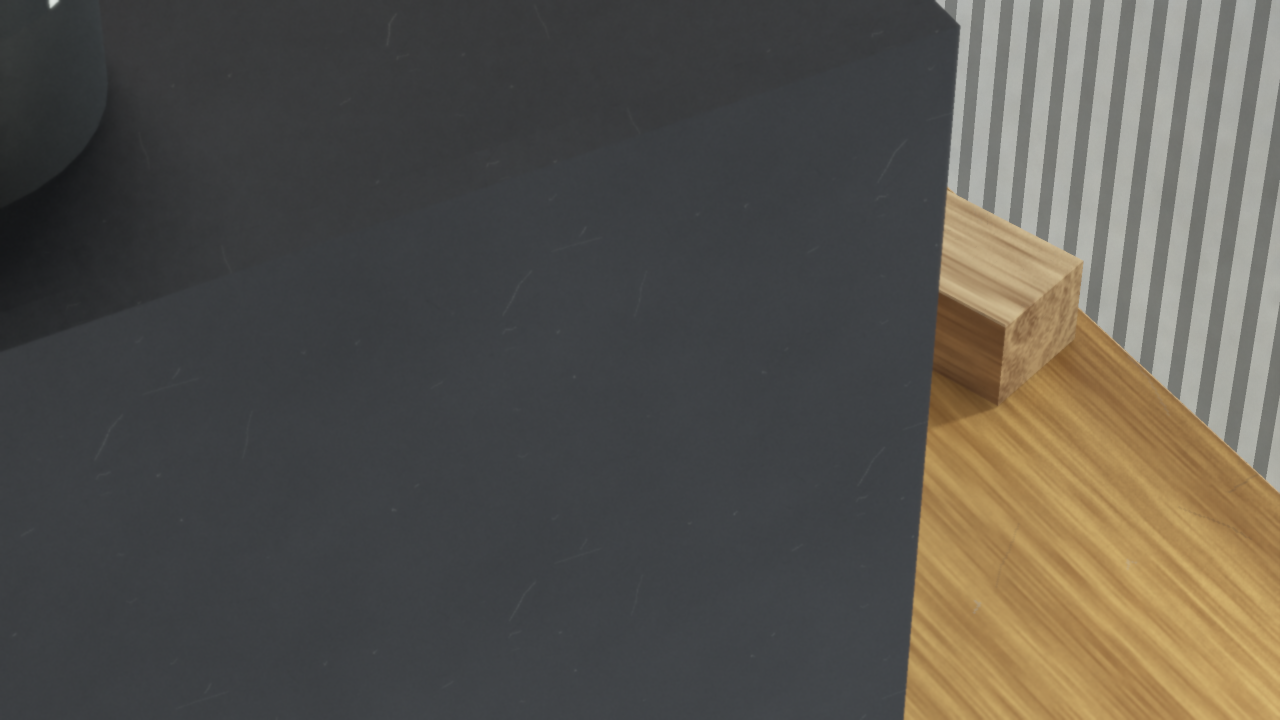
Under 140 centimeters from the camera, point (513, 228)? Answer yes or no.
yes

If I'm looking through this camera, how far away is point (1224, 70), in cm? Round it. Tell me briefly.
It's roughly 172 centimeters from the lens.

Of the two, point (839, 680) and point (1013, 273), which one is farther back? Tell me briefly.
That would be point (1013, 273).

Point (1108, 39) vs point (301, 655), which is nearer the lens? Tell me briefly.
Point (301, 655) sits closer.

